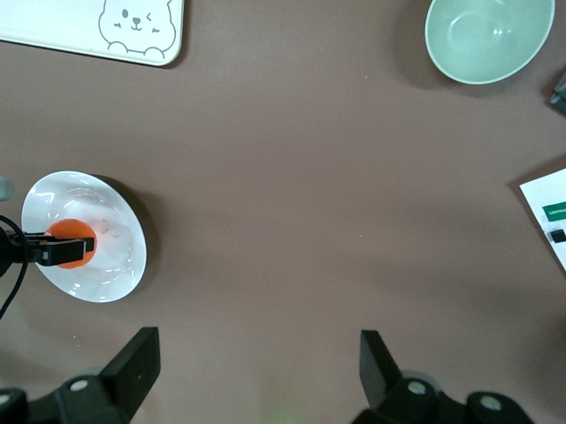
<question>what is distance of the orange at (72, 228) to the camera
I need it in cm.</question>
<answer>~51.4 cm</answer>
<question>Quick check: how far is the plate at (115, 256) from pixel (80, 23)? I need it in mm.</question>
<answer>~356 mm</answer>
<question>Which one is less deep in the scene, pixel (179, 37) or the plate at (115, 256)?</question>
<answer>pixel (179, 37)</answer>
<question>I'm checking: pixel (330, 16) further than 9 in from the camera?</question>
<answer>yes</answer>
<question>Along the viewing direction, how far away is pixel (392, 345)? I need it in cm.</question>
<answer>~53.3 cm</answer>
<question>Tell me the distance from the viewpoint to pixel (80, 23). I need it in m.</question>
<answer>~0.479 m</answer>
